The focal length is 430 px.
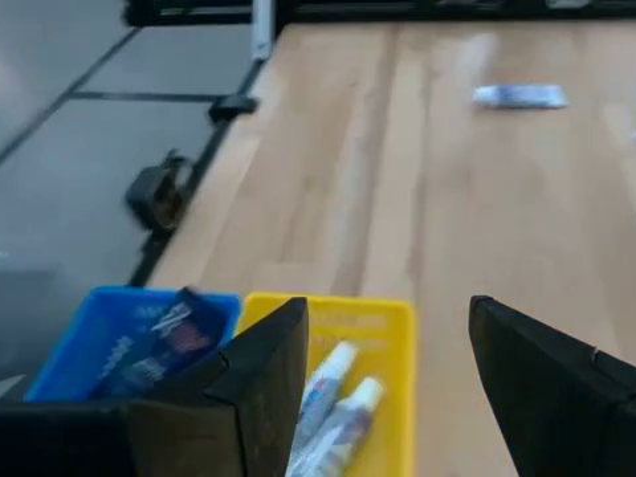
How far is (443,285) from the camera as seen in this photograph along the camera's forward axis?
0.339m

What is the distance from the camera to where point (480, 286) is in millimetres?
333

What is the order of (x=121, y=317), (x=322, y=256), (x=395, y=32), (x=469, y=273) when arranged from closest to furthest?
(x=121, y=317) < (x=469, y=273) < (x=322, y=256) < (x=395, y=32)

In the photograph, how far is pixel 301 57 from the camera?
1.995 ft

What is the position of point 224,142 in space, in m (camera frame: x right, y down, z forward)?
(-0.106, -0.110, 0.502)

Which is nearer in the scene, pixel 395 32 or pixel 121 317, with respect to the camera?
pixel 121 317

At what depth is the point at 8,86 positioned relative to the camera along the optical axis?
8.322ft

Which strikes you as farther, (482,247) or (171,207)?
(171,207)

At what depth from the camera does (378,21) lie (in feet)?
2.147

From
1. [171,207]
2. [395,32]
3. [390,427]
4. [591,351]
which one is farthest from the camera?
[395,32]

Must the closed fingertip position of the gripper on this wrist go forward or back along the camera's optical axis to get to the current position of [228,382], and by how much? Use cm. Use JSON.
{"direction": "back", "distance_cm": 4.4}

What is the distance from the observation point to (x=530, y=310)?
31.3 centimetres

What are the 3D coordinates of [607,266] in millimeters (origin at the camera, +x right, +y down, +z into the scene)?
(233, 23, 328)

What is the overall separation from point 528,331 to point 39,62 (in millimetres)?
3312

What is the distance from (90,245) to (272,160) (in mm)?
1401

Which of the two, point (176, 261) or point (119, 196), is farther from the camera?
point (119, 196)

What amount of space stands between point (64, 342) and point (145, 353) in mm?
53

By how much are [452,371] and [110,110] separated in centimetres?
238.2

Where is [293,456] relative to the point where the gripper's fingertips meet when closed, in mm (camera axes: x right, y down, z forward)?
(-32, 111, 149)

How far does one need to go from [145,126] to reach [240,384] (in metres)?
2.271

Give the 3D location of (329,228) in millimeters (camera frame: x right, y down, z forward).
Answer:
(11, -9, 394)

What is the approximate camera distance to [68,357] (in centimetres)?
28.5

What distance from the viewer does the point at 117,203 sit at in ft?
5.799

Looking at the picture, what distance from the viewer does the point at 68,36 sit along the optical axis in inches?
113.96

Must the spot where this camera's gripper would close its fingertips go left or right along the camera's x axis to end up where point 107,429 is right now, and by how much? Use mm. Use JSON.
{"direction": "left", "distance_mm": 35}

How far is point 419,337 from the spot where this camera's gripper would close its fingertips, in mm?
220

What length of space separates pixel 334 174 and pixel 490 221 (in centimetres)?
16.1
